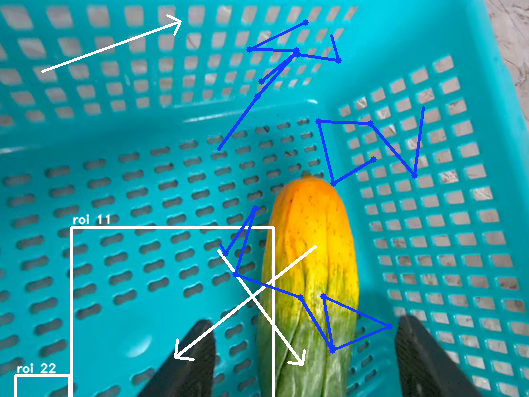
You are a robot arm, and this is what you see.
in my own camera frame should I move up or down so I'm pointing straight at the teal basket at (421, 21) up
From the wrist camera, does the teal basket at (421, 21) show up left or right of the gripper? right
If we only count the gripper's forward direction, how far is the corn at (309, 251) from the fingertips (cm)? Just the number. 5.4
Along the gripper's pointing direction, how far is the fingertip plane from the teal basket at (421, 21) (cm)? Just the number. 11.5
